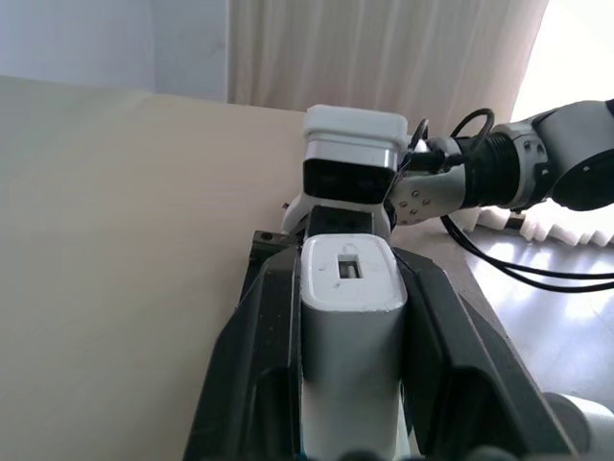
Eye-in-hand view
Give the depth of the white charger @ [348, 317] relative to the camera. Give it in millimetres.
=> 72 mm
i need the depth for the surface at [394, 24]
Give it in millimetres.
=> 1104 mm
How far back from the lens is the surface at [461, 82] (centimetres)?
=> 115.6 cm
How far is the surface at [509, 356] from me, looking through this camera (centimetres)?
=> 6.1 cm
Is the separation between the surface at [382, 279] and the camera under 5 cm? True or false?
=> False
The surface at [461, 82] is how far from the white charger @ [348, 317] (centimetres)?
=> 127.0 cm
